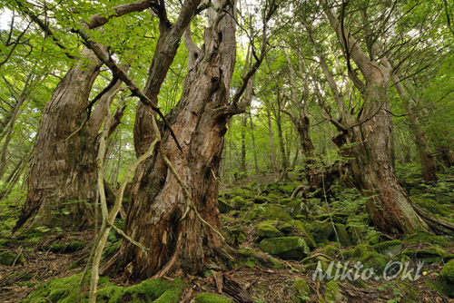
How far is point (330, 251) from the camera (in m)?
3.44
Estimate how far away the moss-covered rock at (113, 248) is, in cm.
283.0
